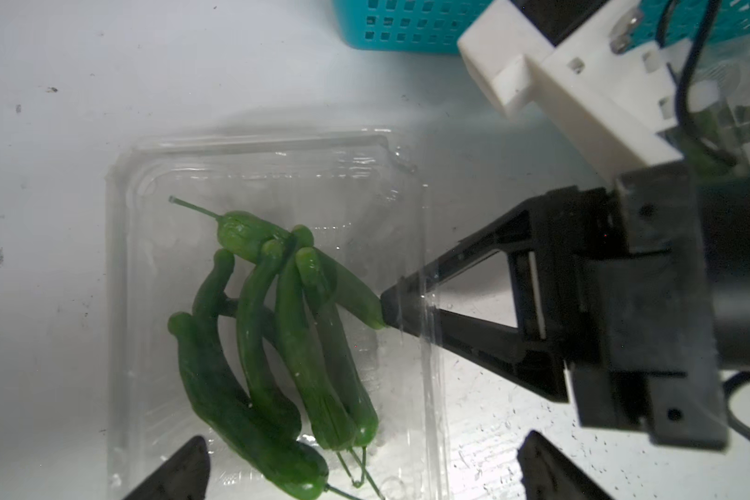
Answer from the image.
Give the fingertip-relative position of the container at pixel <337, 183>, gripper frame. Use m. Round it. left by 0.01, then up by 0.05, then forward by 0.15
